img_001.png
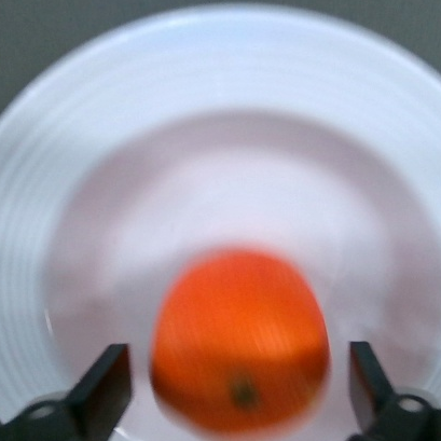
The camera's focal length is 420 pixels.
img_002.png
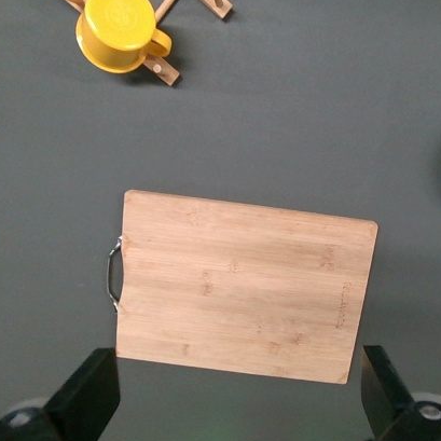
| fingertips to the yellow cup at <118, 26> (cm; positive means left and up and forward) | (13.6, 22.5, 26.2) |
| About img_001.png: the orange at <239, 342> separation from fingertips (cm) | 3.5 |
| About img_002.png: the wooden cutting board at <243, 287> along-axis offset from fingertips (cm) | 39.2 |
